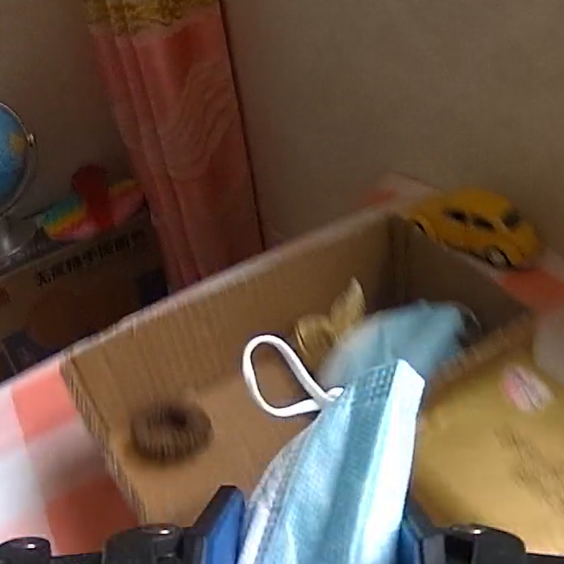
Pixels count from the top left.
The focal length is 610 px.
If a cursor that belongs on the face mask at (420, 333) sat on the brown scrunchie at (170, 433) instead, which way would it be off, right or left?

Left

Right or left: which direction should I push the brown scrunchie at (170, 433) to widen its gap from the photo's centre line?

Left

